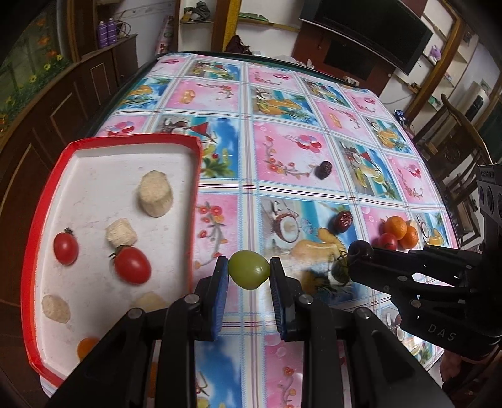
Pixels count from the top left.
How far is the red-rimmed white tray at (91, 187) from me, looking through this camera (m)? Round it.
roughly 0.17 m

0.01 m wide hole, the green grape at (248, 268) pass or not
no

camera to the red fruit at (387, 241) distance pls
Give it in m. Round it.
roughly 0.19 m

